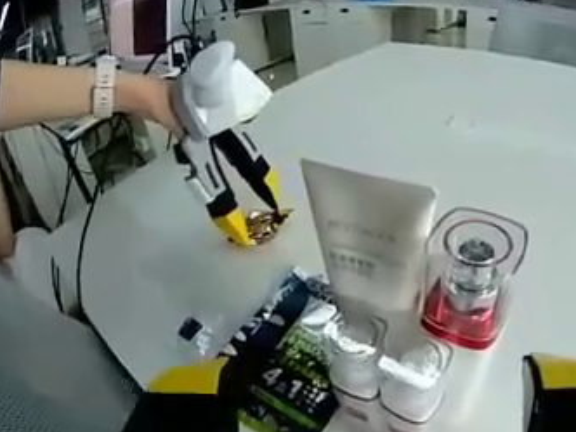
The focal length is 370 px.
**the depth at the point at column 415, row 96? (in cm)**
In camera coordinates, the point at column 415, row 96 has a depth of 67.6 cm.

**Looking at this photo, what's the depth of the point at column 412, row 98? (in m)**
The point at column 412, row 98 appears at a camera distance of 0.672 m.

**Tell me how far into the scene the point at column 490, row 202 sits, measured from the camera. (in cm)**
From the lens, the point at column 490, row 202 is about 37.9 cm away.

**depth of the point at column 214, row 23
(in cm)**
From where the picture was taken, the point at column 214, row 23 is about 342.9 cm away.

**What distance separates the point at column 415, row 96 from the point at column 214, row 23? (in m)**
Measured in 3D, the distance from the point at column 415, row 96 to the point at column 214, row 23 is 3.441 m.

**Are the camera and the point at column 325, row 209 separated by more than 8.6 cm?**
yes

